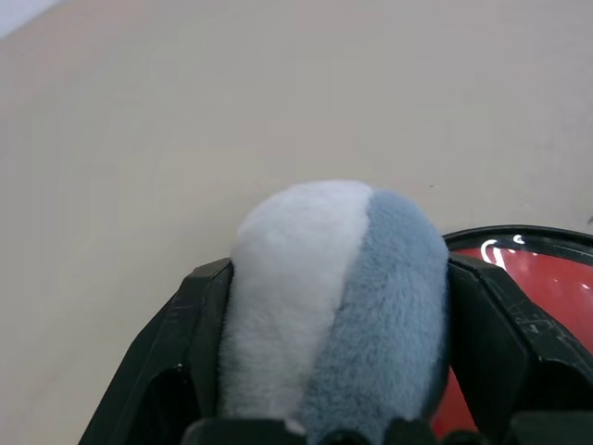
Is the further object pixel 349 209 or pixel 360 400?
pixel 349 209

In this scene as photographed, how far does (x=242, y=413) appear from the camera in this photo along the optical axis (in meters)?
0.07

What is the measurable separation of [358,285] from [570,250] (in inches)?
4.54

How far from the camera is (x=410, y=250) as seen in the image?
79mm

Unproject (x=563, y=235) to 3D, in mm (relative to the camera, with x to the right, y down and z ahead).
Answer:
(107, 4, 145)

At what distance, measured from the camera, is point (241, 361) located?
7.4 centimetres

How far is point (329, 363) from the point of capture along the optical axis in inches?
2.66

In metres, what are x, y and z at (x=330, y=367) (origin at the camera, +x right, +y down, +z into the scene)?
(0.006, 0.026, 0.067)

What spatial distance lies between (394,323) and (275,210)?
1.55 inches

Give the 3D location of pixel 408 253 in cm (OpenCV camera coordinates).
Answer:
(2.4, 0.6, 7.8)

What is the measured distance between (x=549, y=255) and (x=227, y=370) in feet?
0.43

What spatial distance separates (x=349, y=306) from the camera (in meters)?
0.07

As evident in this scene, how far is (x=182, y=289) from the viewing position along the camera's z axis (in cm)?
7.7

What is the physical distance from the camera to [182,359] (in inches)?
2.40

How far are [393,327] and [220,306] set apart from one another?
37 mm

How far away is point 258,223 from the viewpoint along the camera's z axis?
92mm

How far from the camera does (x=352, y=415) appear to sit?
6.3 centimetres
